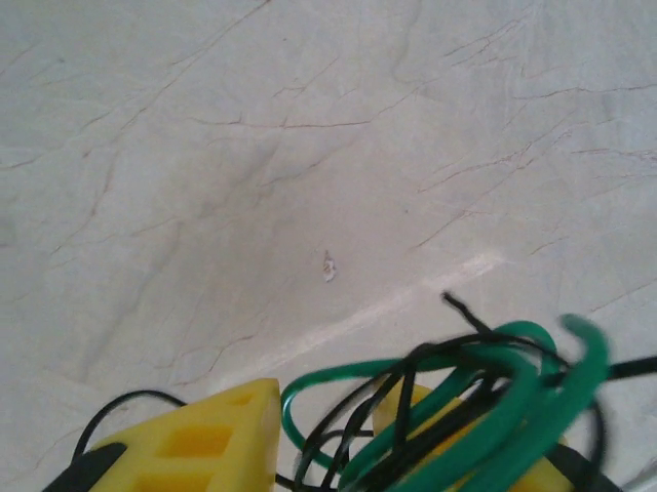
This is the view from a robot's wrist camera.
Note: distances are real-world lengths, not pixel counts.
(1) Judging from the image, how far is the point at <56, 141> from the point at <53, 22>? Tell me briefly.
Solution: That's roughly 3.5 centimeters.
(2) What is the Euclidean distance between the point at <398, 21> and the point at <246, 63>? Tell me briefly.
Solution: Roughly 5.4 centimeters.
(3) For this image, determine the depth of the pale marbled desk at <257, 153>. Tell me briefly.
Solution: Its depth is about 13.6 centimeters.
